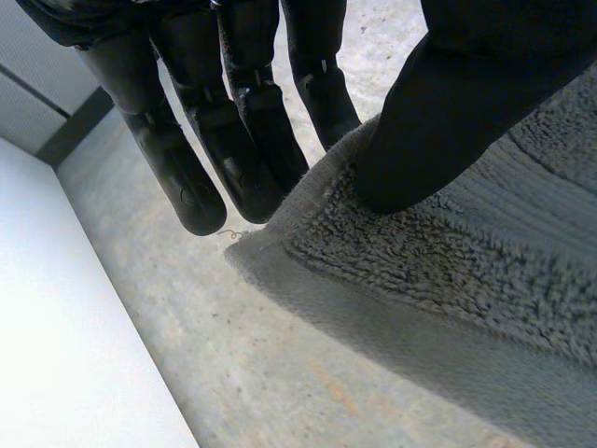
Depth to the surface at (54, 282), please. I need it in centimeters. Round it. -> I'd estimate 68 centimeters.
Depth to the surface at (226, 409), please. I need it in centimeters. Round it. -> I'd estimate 59 centimeters.
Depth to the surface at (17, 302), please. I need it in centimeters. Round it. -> I'd estimate 56 centimeters.
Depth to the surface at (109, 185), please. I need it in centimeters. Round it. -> I'd estimate 102 centimeters.
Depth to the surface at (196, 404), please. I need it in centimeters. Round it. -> I'd estimate 61 centimeters.
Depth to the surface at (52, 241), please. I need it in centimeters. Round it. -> I'd estimate 79 centimeters.
